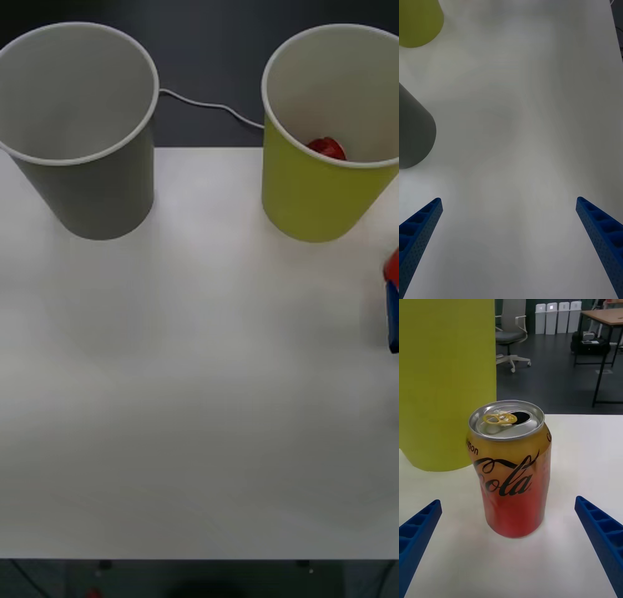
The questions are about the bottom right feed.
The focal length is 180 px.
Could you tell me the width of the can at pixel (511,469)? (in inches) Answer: 2.1 inches
